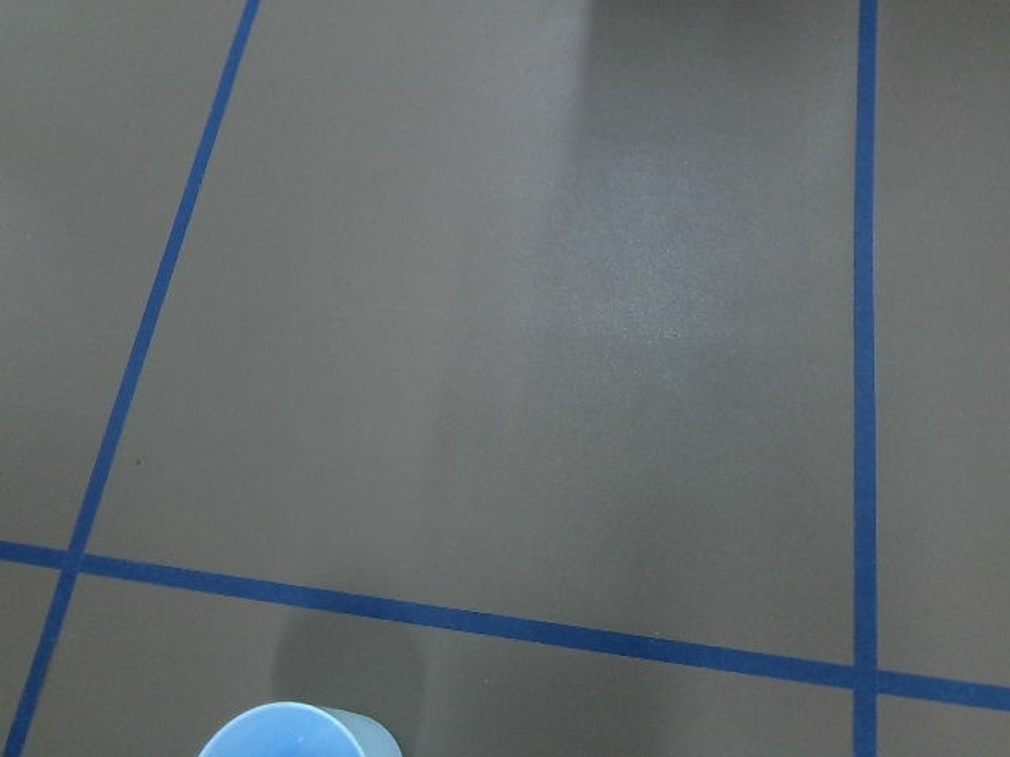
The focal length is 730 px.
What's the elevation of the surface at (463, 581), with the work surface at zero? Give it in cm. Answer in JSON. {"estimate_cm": 0.0}
